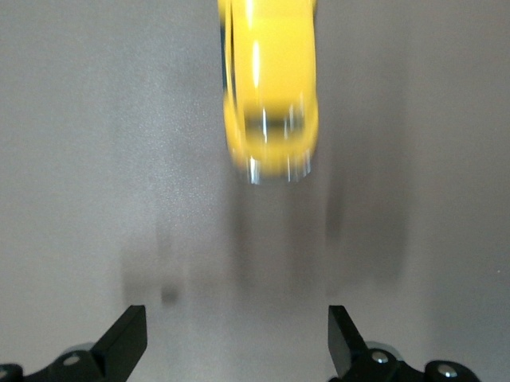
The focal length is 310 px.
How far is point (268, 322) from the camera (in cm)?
17.8
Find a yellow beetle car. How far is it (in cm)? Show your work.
Pixel: (268, 35)
Edges: (224, 92), (316, 90)
Size in pixels = √((316 − 224)² + (92 − 90)²) = 92 px
Physical size ≈ 3.8 cm
Distance = focal length × physical size / size in pixels = 310 × 3.8 / 92 = 12.8 cm
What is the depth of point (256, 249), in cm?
17.3
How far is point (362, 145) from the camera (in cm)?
16.9
